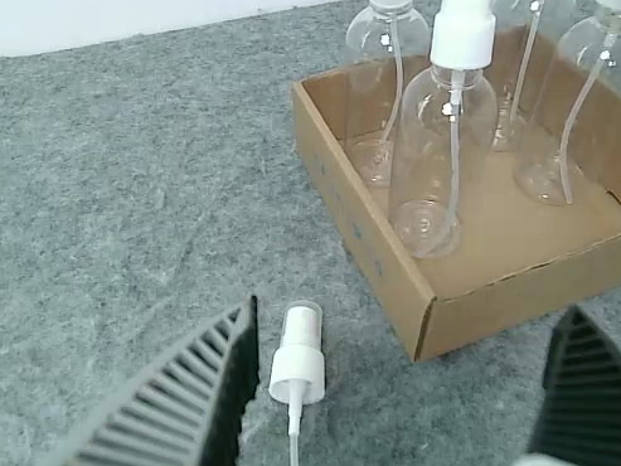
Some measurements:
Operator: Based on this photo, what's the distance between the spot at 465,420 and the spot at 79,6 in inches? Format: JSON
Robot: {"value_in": 14.0}
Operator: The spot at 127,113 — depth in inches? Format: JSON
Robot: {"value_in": 13.0}
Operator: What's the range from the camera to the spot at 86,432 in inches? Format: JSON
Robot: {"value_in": 3.4}
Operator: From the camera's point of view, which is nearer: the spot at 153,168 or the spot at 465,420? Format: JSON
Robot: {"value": "spot at 465,420"}
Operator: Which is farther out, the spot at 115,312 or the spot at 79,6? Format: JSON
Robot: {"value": "spot at 79,6"}
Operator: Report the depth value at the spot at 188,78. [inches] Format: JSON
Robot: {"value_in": 13.7}
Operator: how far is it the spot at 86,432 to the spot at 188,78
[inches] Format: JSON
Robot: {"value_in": 11.5}
